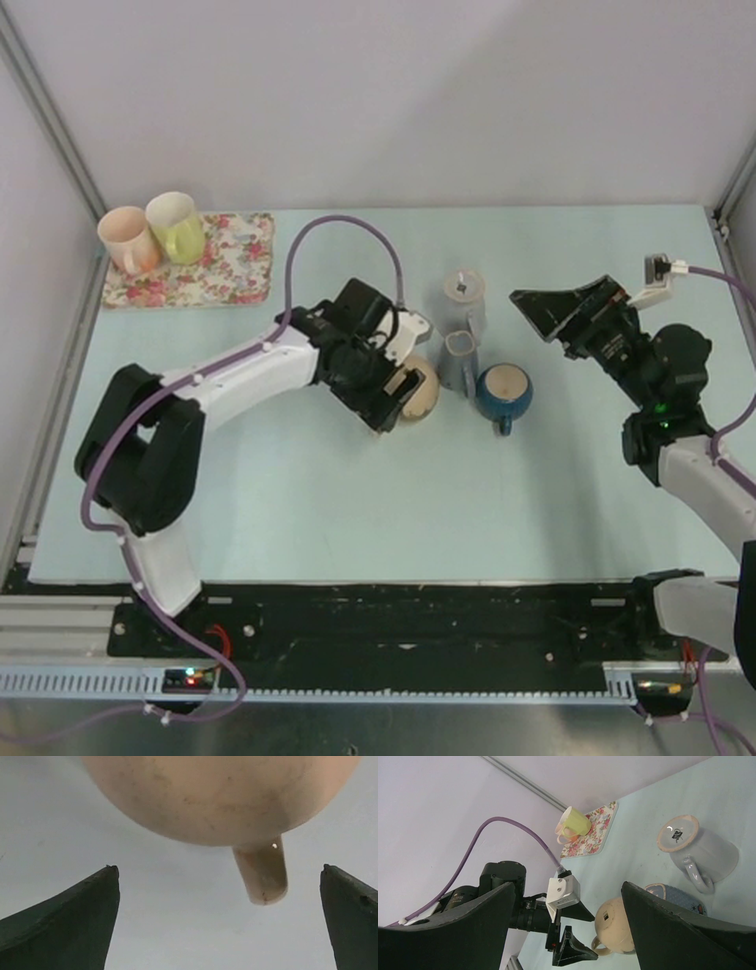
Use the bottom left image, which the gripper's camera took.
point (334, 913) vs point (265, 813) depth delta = 3 centimetres
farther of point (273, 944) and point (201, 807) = point (273, 944)
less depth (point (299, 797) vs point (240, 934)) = point (299, 797)
